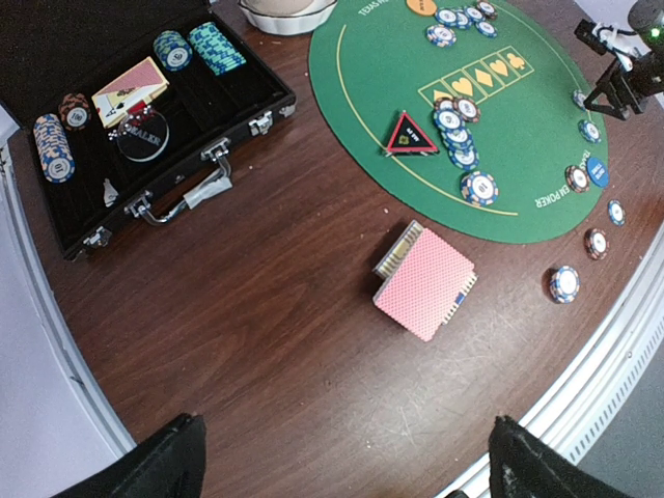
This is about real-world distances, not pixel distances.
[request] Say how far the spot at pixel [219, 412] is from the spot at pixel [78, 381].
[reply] Around 8.0 inches.
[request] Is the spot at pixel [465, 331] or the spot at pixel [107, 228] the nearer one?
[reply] Going with the spot at pixel [107, 228].
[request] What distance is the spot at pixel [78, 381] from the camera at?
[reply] Roughly 12.9 inches.
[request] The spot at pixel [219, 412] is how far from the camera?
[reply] Around 12.2 inches.
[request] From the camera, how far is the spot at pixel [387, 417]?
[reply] Somewhere near 12.9 inches.
